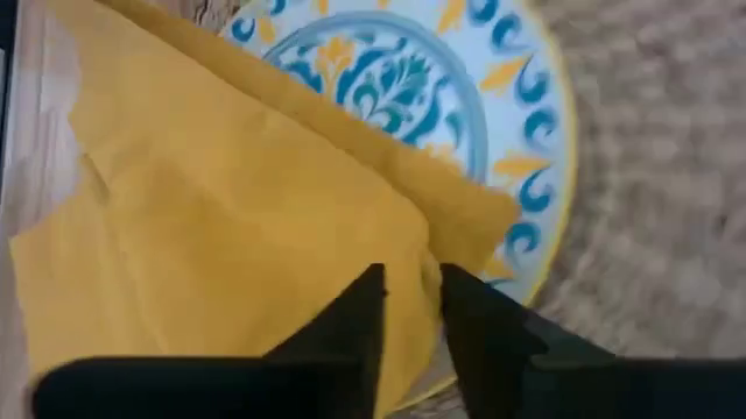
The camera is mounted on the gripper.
The lateral offset of the yellow napkin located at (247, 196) from the gripper fingertips is 73 millimetres left.
The remaining forward travel before the fingers are even with the yellow napkin is 76 millimetres.
